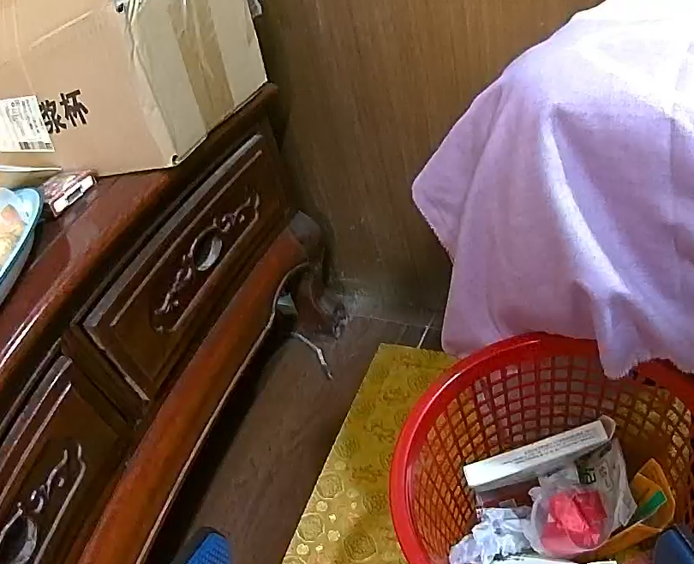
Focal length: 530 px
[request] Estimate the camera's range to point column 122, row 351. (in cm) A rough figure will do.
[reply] It's 47 centimetres away.
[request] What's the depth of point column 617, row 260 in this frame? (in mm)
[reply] I'd estimate 235 millimetres.
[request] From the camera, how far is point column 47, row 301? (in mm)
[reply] Maybe 392 millimetres.
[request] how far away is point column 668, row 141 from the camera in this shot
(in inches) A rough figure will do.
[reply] Estimated at 8 inches.
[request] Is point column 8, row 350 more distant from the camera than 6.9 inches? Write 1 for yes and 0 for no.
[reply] 1
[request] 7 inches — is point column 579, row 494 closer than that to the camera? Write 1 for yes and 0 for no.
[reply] 0
